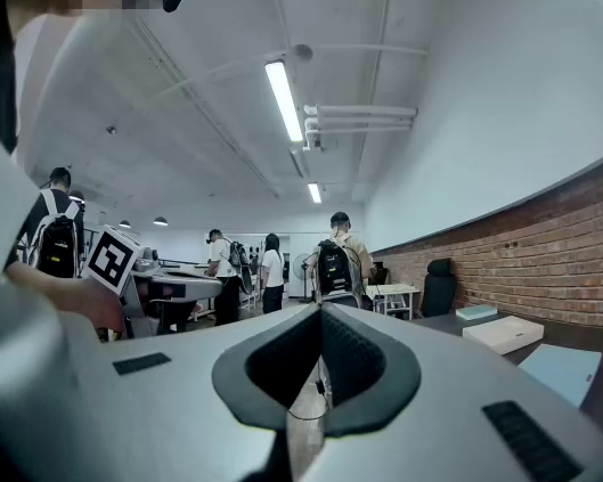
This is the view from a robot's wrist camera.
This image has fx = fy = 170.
Need depth of the surface at (357, 214) from the camera. Reply in plain English.
The surface at (357, 214) lies at roughly 5.03 m from the camera.

In this image, which is closer: the surface at (286, 156) or the surface at (174, 219)? Reply in plain English.
Looking at the surface at (286, 156) and the surface at (174, 219), the camera sits closer to the surface at (286, 156).

Is the surface at (238, 89) or is the surface at (285, 227) the farther one from the camera? Reply in plain English.
Given the surface at (238, 89) and the surface at (285, 227), the farther one from the lens is the surface at (285, 227).

Find the distance between the surface at (388, 209) and the camera. Reply in plain English.
From the lens, the surface at (388, 209) is about 2.84 m away.

distance camera the surface at (392, 132)
Reply in plain English.
The surface at (392, 132) appears at a camera distance of 2.14 m.

